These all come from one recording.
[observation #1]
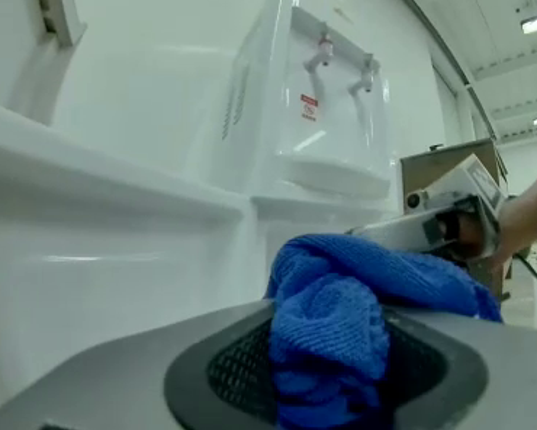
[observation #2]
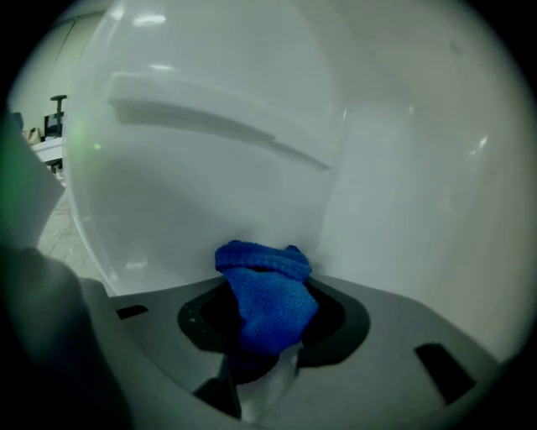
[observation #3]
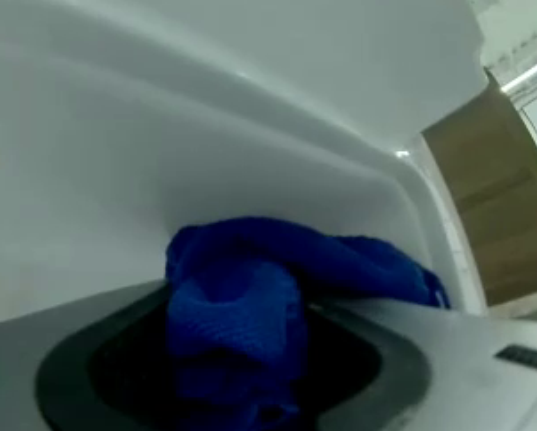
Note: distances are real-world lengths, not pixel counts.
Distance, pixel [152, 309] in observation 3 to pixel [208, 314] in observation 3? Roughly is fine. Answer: 2 centimeters.
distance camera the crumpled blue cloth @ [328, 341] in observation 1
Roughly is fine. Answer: 7 centimeters.
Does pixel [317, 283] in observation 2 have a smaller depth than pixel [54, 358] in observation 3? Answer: No.
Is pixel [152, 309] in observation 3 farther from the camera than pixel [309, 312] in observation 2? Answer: Yes.
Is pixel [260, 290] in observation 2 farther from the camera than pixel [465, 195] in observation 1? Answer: No.
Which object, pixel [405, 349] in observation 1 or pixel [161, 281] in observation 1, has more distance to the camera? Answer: Pixel [161, 281] in observation 1.
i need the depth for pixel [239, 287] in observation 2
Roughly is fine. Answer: 6 centimeters.
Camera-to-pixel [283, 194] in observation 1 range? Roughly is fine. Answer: 26 centimeters.
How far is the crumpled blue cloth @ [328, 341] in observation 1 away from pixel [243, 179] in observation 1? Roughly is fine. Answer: 22 centimeters.
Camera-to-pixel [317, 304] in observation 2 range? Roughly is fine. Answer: 6 centimeters.
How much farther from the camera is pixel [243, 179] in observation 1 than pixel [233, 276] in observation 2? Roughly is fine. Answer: 20 centimeters.
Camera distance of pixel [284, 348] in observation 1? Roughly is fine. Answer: 8 centimeters.
